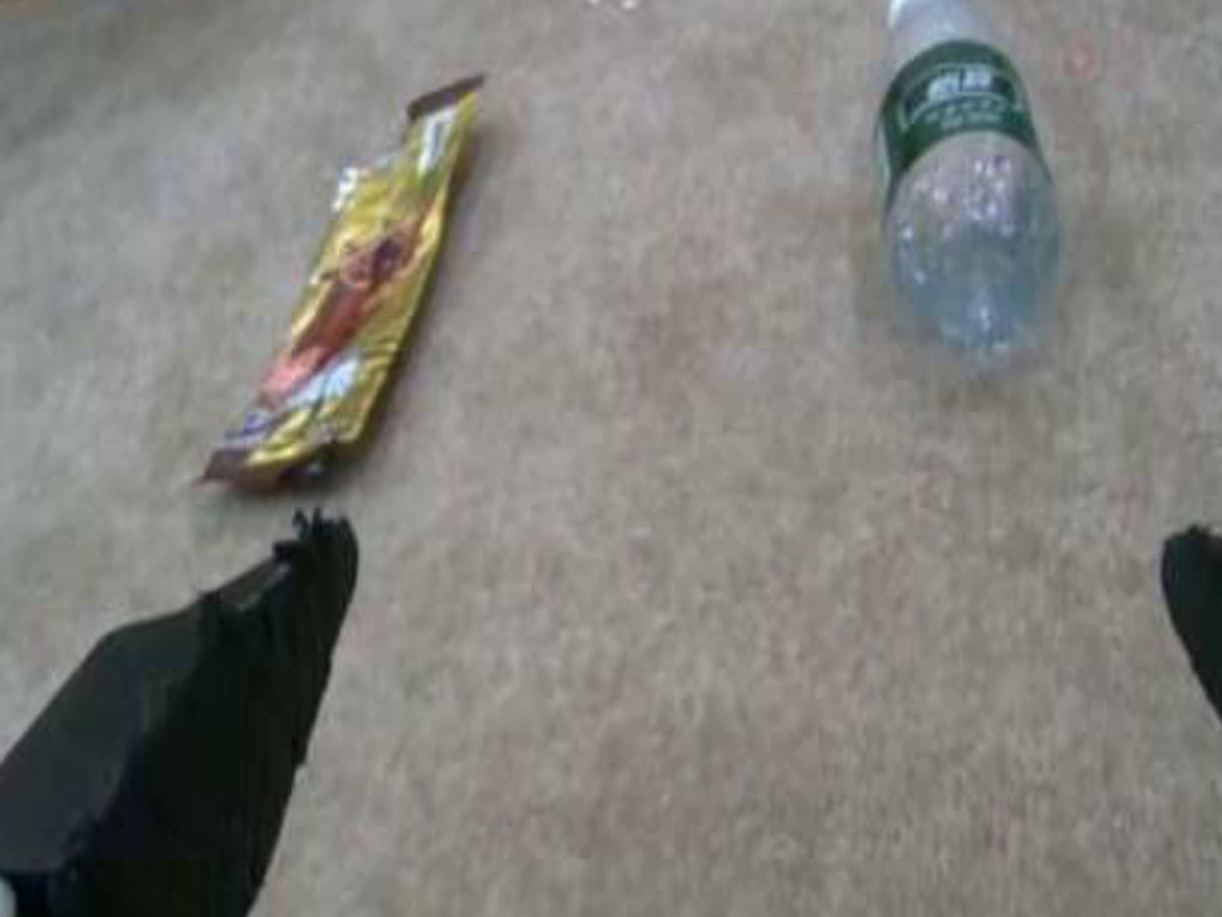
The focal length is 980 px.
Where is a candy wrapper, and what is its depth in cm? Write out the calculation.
Pixel: (350, 300)
Edge pixels: (272, 481), (457, 81)
Size in the image = sqrt((457 - 272)**2 + (481 - 81)**2) = 441 px
Physical size ~ 20.5 cm
Depth = focal length * physical size / size in the image = 980 * 20.5 / 441 = 45.6 cm
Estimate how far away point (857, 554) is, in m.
0.320
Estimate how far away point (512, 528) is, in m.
0.363
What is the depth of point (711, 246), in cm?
42.8
